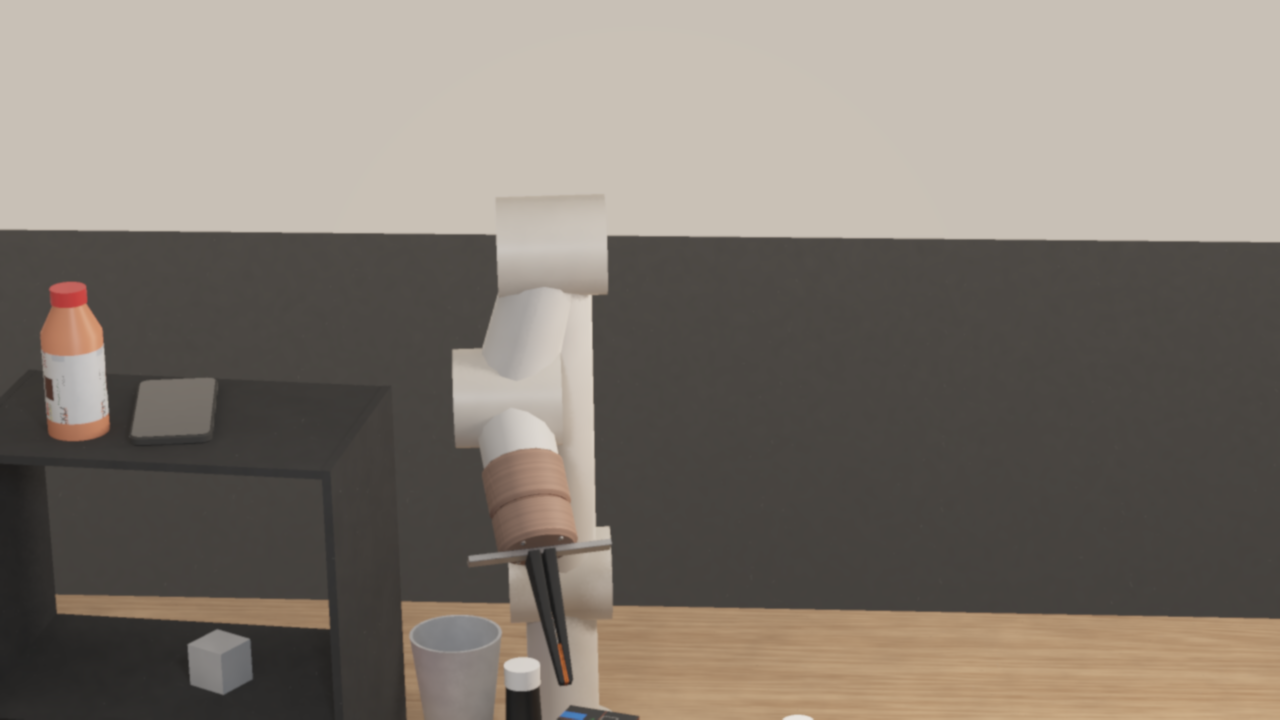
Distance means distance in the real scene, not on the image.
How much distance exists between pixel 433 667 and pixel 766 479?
2.884 meters

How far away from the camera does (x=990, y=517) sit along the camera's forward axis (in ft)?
19.733

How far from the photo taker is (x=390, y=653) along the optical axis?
302.6cm

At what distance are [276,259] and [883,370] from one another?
1.492m

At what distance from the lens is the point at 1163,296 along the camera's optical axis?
713.0cm

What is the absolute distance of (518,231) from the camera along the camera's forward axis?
3044 mm

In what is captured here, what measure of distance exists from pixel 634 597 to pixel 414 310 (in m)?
1.575

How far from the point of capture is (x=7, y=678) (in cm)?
299.2

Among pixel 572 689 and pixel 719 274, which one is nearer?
pixel 572 689

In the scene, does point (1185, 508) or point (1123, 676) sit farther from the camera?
point (1185, 508)

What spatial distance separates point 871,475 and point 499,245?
3233 mm

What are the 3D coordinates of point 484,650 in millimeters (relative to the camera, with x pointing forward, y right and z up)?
(3353, -152, -284)

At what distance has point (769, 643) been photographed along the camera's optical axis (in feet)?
11.863

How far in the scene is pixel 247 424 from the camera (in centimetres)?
290.6

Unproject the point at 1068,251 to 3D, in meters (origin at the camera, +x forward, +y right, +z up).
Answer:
(7.427, 0.929, 0.235)

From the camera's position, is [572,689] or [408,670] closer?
[572,689]

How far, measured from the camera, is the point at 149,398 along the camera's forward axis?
9.667ft
